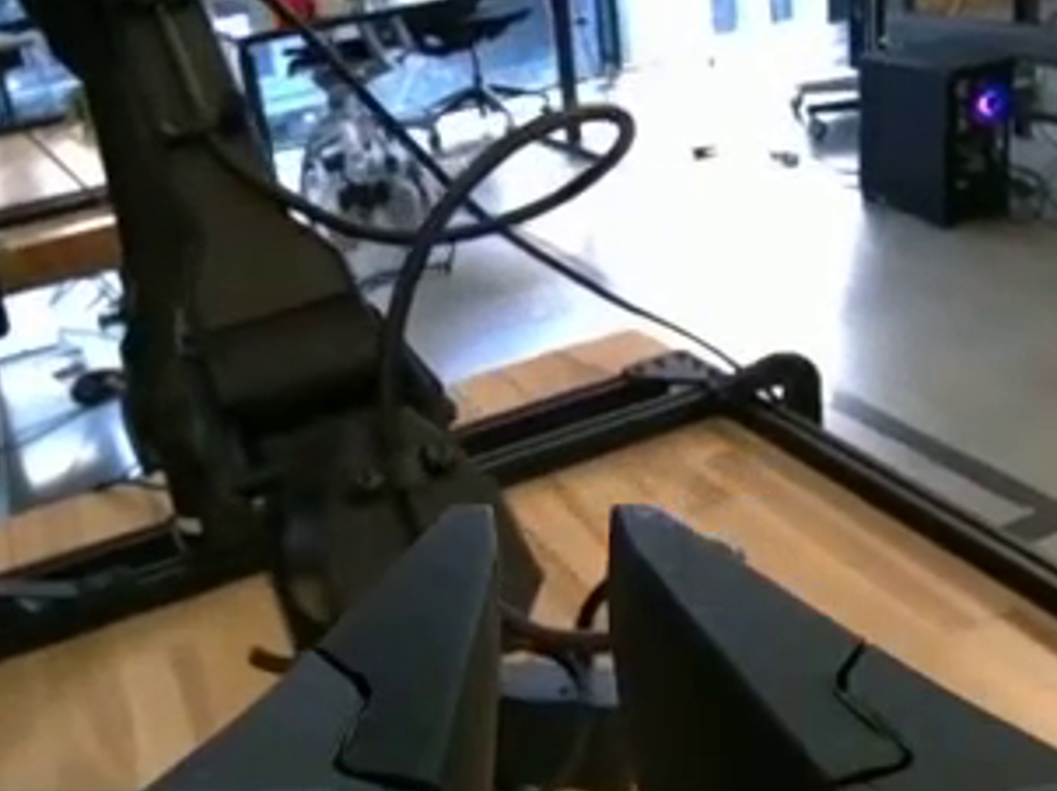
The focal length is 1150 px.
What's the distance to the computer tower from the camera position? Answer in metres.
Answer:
3.37 m
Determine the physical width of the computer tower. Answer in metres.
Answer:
0.43 m
